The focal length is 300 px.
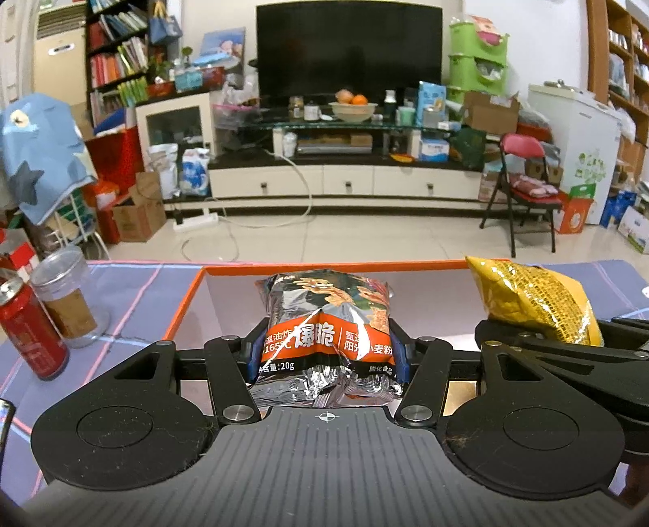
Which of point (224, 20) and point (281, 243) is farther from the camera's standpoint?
point (224, 20)

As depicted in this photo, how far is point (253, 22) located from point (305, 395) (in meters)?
2.17

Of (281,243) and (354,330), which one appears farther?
(281,243)

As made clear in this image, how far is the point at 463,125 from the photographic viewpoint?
134.6 centimetres

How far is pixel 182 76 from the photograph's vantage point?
4.080ft

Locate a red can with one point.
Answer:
(29, 323)

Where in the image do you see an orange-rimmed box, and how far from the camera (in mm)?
(190, 295), 221 mm

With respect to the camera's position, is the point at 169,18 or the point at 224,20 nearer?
the point at 169,18

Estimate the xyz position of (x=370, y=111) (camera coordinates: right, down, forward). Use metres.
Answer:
(0.194, -0.693, 1.352)

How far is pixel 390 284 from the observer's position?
0.856 feet

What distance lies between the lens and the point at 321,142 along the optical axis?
4.751ft

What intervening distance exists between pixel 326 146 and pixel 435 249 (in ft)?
2.35

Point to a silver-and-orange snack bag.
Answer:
(328, 320)

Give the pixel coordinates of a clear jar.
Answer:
(67, 297)

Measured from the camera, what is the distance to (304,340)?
114 millimetres

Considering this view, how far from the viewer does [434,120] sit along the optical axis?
132.8 centimetres

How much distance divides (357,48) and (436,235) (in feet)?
3.46

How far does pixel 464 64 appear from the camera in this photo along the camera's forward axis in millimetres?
1369

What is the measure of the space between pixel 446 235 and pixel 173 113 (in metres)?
1.56

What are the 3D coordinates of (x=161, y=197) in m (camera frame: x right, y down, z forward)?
(-0.912, -0.304, 1.426)

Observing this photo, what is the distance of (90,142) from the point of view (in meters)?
1.22
